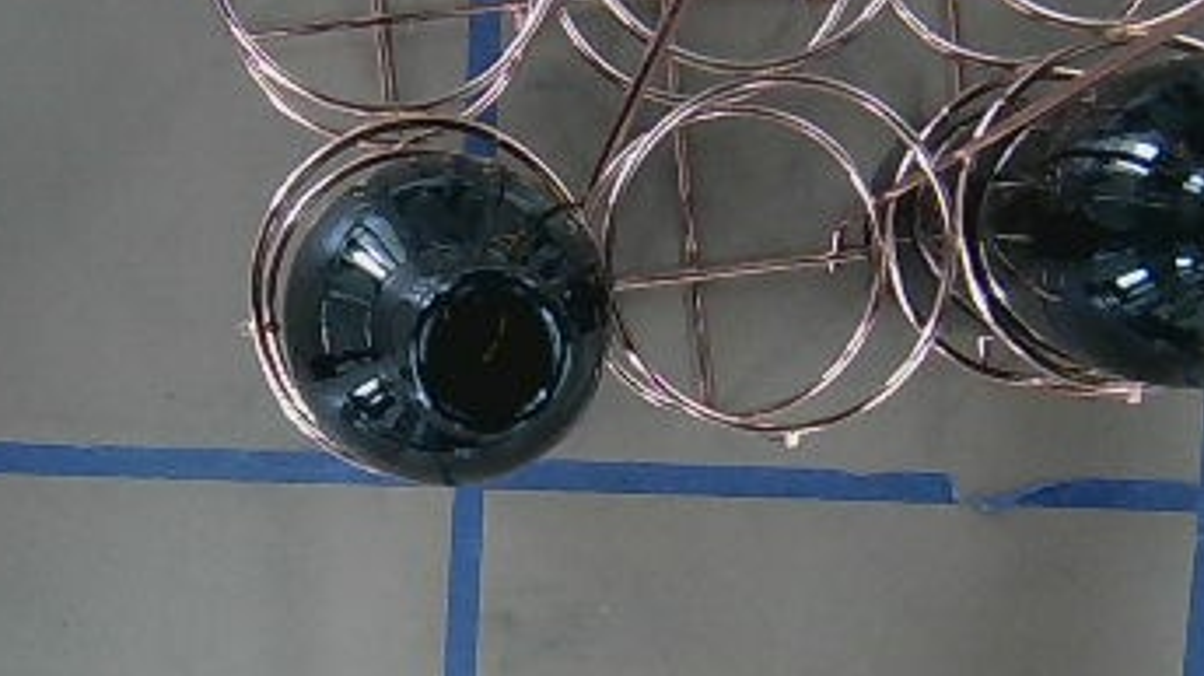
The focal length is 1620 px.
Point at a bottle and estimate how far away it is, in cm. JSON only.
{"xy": [449, 281], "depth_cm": 24.9}
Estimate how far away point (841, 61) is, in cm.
49.2
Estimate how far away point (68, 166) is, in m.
0.493
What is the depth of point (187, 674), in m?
0.511
